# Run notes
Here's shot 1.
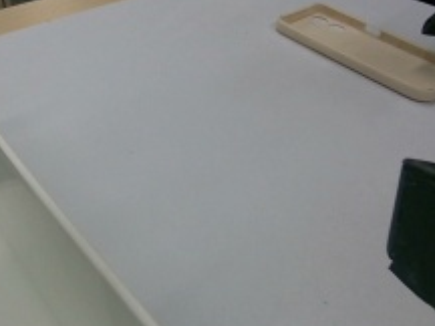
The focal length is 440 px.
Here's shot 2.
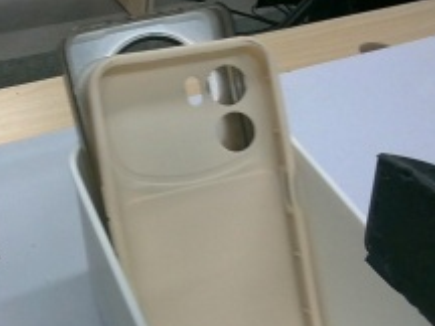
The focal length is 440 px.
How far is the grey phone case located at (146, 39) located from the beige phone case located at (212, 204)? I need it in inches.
3.0 inches
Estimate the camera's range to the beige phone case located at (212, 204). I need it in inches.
7.7 inches
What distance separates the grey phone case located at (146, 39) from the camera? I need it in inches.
7.1 inches
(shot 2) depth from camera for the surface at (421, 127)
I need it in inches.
15.4 inches
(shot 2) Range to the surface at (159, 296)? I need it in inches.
7.2 inches
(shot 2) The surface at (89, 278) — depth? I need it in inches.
9.6 inches
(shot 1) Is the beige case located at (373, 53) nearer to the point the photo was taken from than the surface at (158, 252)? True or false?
false
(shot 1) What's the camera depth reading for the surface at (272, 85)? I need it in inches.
15.5 inches
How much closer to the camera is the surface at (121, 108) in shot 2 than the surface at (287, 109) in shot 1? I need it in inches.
7.6 inches
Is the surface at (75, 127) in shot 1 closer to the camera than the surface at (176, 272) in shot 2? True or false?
false
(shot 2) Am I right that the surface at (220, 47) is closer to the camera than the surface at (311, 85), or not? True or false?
true
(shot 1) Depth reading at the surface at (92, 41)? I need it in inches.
15.9 inches
